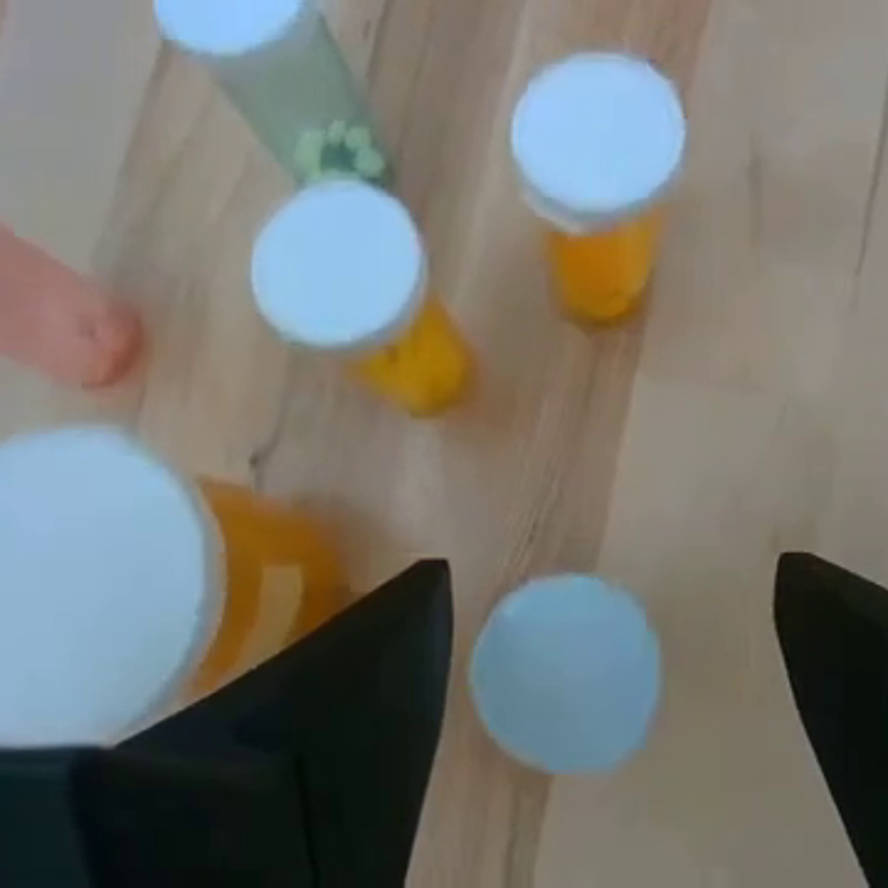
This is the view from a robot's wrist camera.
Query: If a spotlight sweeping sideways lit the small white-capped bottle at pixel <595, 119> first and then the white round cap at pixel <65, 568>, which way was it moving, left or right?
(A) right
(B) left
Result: B
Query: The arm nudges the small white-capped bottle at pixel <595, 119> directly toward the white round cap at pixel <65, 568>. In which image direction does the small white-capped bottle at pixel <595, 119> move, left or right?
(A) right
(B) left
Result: B
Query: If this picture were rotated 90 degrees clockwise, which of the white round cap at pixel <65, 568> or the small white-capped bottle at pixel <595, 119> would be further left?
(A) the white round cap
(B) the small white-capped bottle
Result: A
